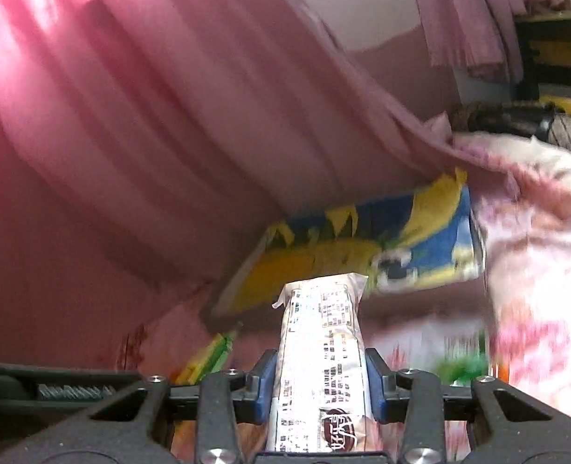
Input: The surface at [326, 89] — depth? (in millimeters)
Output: Roughly 530 mm from the viewpoint.
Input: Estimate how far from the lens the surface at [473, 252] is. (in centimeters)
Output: I'd say 35.4 cm.
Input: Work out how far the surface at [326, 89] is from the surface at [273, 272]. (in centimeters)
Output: About 30.6 cm.
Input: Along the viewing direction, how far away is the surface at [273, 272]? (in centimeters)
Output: Somewhere near 53.4 cm.
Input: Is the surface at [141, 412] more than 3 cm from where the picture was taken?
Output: yes
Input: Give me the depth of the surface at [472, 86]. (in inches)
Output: About 28.8 in.
